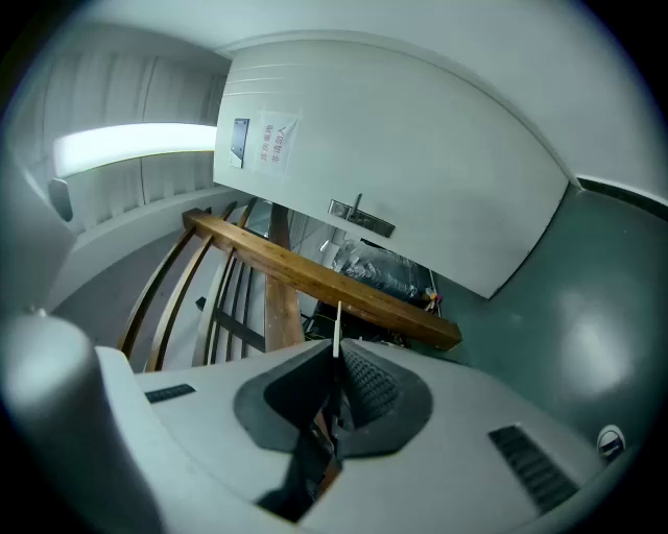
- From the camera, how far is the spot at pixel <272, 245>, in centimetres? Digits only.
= 104.8
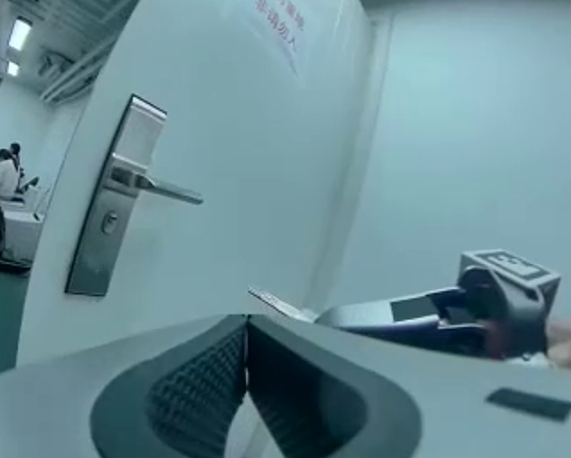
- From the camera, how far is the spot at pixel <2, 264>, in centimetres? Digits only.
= 163.7
